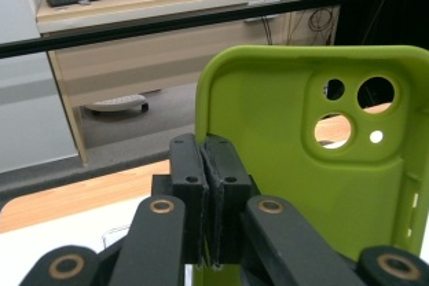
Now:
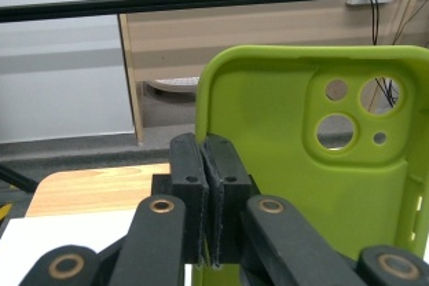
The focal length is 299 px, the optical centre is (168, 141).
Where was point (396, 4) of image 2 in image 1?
[282, 18]
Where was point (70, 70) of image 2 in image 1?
[5, 105]
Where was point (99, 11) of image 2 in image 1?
[28, 50]
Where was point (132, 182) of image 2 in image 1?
[80, 194]
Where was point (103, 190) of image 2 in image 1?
[57, 204]
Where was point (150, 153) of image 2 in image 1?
[96, 172]
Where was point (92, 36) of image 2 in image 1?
[23, 70]
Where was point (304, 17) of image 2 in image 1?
[212, 34]
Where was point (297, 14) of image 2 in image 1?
[206, 32]
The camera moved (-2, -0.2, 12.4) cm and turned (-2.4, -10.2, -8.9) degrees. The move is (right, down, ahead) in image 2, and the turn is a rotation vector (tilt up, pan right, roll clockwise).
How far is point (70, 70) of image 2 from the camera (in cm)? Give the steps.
Match in image 1: (5, 105)
Lens distortion: small
Without the rotation = (5, 105) rotated by (2.4, 10.2, 8.9) degrees = (75, 76)
Shift in y = 76 − 70 = 6 px, too small to triangulate
Estimated depth ≈ 126.5 cm
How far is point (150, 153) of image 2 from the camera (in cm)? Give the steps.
Match in image 1: (96, 172)
Lens distortion: small
Without the rotation = (96, 172) rotated by (2.4, 10.2, 8.9) degrees = (148, 152)
Shift in x = 148 − 150 = -2 px, too small to triangulate
Estimated depth ≈ 144.8 cm
